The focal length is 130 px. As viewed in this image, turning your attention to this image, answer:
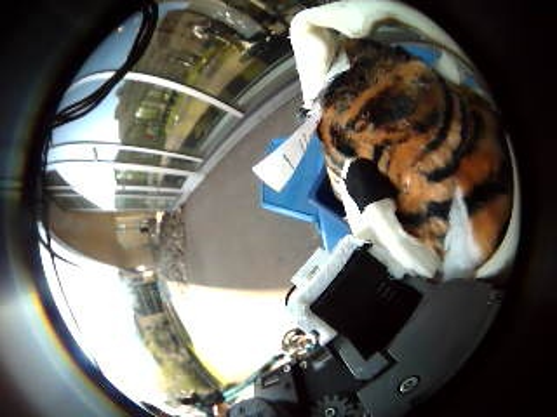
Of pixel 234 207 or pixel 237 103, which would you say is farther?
pixel 234 207

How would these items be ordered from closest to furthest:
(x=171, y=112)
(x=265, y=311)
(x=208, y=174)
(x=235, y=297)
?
(x=171, y=112)
(x=265, y=311)
(x=235, y=297)
(x=208, y=174)

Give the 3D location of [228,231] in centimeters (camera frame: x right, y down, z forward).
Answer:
(-72.9, 40.4, 188.0)

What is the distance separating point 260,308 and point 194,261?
2.322 metres

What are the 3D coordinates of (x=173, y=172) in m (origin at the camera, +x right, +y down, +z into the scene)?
(-1.931, -0.590, 2.004)

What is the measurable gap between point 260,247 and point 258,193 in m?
0.631

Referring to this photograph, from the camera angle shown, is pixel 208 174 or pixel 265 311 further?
pixel 208 174

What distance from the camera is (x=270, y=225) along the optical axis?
141.9cm

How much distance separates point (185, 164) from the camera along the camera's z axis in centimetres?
200.4

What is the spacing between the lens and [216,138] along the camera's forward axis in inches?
65.74

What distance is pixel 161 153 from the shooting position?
4.906 feet

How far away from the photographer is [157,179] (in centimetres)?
210.7

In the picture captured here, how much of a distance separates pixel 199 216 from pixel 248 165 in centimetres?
174.3

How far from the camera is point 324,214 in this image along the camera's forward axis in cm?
32.3

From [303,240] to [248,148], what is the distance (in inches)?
52.43

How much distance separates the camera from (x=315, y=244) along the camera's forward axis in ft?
3.698

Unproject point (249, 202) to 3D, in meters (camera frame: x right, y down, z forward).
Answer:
(-0.347, -0.029, 1.609)

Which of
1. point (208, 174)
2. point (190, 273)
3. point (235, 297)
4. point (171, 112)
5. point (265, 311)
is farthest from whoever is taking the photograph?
point (190, 273)

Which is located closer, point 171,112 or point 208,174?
point 171,112

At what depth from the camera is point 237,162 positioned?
1.777 meters

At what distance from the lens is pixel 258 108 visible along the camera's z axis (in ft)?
4.189

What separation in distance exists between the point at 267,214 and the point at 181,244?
3.482m

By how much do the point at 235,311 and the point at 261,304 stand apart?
82.2cm
